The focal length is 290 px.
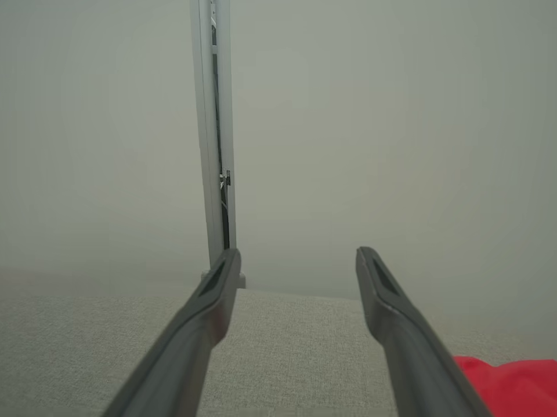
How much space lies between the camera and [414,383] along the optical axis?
57 millimetres

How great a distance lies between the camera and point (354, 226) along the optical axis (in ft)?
2.06

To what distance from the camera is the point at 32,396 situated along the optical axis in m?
0.23

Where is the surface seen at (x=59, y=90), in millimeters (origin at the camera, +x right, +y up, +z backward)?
(-485, 263, -669)

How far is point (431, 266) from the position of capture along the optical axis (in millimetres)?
613

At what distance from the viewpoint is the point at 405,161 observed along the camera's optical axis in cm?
56.7

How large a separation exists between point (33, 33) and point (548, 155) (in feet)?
3.51

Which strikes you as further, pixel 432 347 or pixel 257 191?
pixel 257 191

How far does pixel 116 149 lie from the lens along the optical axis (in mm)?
682

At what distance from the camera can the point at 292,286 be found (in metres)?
0.70

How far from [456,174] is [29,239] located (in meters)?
1.09

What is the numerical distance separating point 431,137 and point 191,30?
1.660ft

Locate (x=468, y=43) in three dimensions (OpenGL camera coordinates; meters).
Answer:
(0.329, 0.287, -0.490)

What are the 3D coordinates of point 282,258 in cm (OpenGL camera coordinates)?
(0.9, -12.1, -68.8)

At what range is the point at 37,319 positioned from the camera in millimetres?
339

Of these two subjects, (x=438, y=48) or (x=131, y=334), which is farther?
(x=438, y=48)

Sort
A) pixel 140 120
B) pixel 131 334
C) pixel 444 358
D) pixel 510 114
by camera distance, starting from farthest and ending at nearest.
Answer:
1. pixel 140 120
2. pixel 510 114
3. pixel 131 334
4. pixel 444 358

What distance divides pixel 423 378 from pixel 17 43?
0.94 metres

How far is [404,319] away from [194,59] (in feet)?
2.13

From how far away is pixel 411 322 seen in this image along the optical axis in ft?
0.23

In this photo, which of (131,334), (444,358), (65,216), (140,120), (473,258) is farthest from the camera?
(65,216)

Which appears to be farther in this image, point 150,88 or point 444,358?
point 150,88
